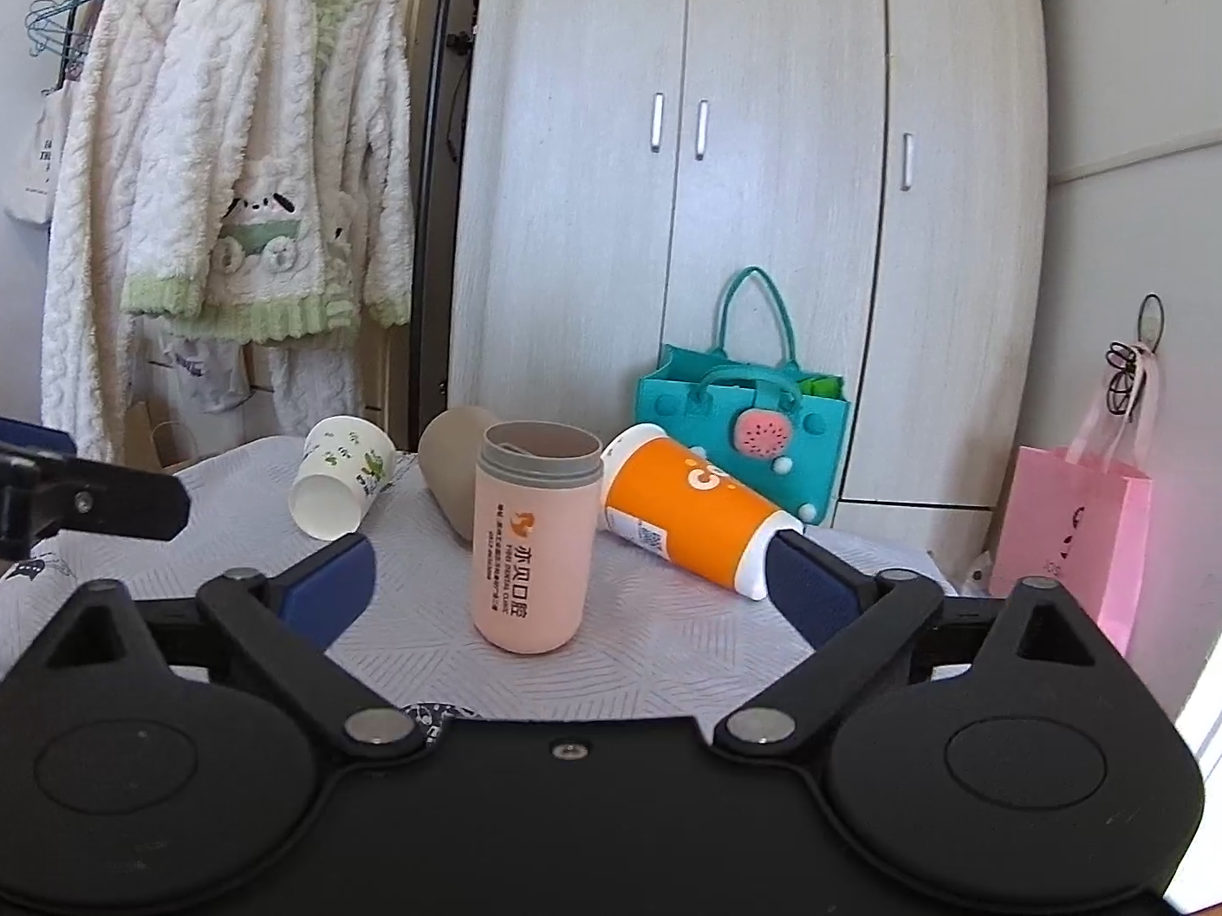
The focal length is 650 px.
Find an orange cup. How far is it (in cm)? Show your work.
Location: (668, 503)
Opposite edges: (665, 558), (717, 468)
Size in pixels = √((717 - 665)² + (558 - 468)²) = 104 px
Real size ≈ 6.9 cm
Distance from the camera = focal length · real size / size in pixels = 650 · 6.9 / 104 = 43.1 cm
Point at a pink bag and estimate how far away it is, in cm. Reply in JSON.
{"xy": [1077, 510], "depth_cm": 68.1}
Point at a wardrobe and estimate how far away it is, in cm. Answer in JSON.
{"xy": [740, 53], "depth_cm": 92.7}
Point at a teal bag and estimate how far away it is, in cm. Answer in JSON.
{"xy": [731, 409], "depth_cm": 84.4}
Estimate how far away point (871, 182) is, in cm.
94.4
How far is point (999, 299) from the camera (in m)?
0.951
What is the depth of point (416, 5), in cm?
106.7
